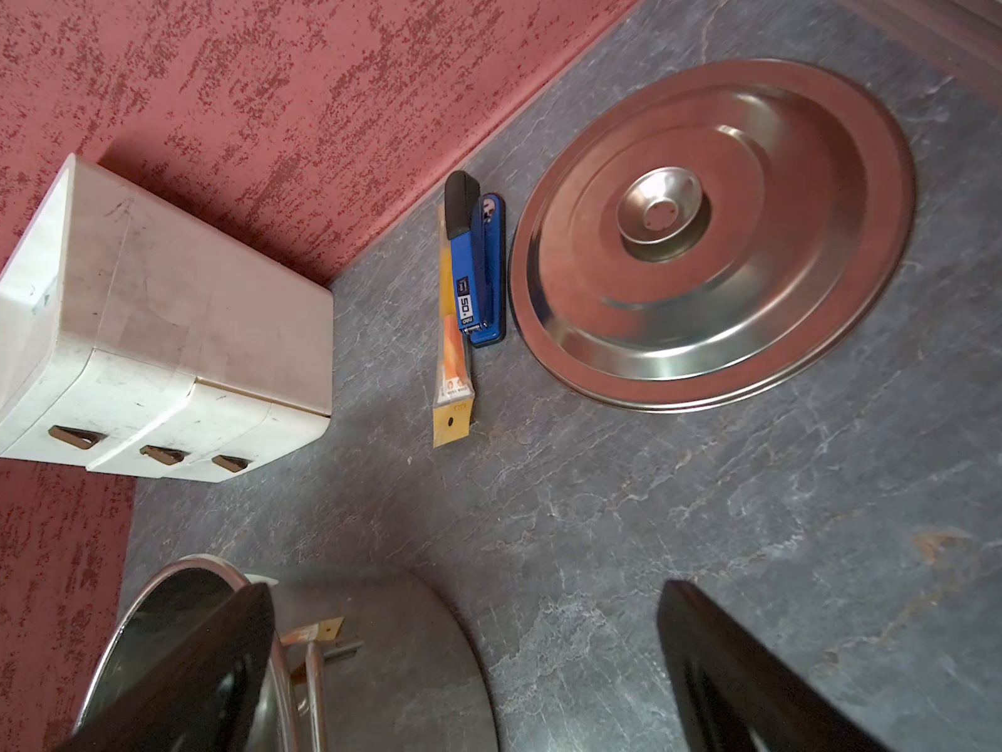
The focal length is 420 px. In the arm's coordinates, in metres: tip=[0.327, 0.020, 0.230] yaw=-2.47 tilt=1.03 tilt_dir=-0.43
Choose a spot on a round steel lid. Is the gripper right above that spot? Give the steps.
Round steel lid: at (719, 217)
Spot straight below the gripper: (677, 582)
Error right in the picture ≈ 0.069 m
Error up in the picture ≈ 0.210 m
Picture right, in the arm's axes = (cos(yaw), sin(yaw)) = (cos(-2.47), sin(-2.47)) = (-0.783, -0.622)
Picture up, in the arm's axes = (-sin(yaw), cos(yaw)) = (0.622, -0.783)
Move = error right · picture right + error up · picture up = 0.069 · (-0.783, -0.622) + 0.210 · (0.622, -0.783) = (0.077, -0.207) m
New position = tip + move = (0.327, 0.020) + (0.077, -0.207) = (0.404, -0.187) m
Length of the move = √(0.077² + (-0.207)²) = 0.221 m
Lined up (within 0.02 m)? 0.221 ≥ 0.02, so no
